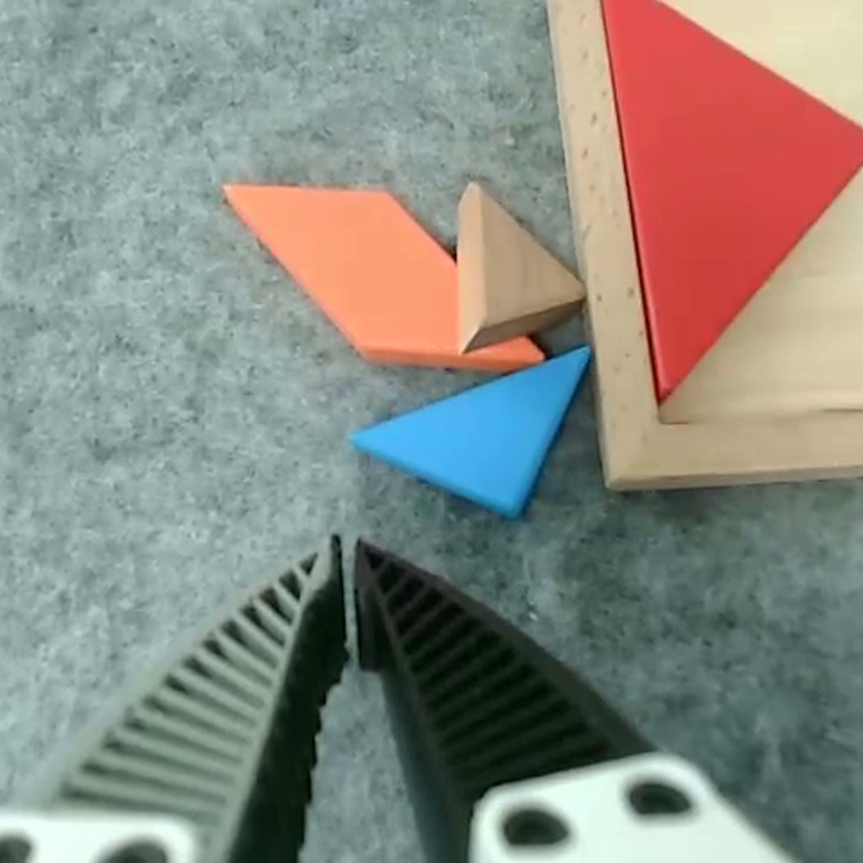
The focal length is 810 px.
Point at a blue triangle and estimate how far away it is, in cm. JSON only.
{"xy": [475, 434], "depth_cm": 14.8}
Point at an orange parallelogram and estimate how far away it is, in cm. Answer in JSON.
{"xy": [367, 274], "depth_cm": 15.9}
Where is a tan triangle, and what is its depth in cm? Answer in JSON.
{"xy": [502, 277], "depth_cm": 14.8}
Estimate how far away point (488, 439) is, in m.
0.147
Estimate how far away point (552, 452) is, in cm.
15.5
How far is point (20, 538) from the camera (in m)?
0.160
